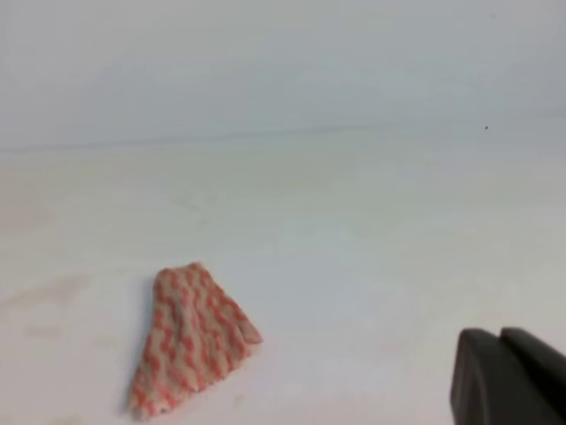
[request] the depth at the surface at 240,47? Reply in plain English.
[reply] That's 55.8 cm.
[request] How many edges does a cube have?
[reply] A cube has 12 edges.
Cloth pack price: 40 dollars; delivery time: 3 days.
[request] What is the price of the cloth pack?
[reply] The cloth pack costs 40 dollars.
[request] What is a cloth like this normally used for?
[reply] It is normally used for wiping or drying surfaces.
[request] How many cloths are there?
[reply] One cloth
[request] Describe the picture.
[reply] A crumpled red and beige patterned cloth lies on a pale, plain surface, with part of a dark gripper at the lower right.
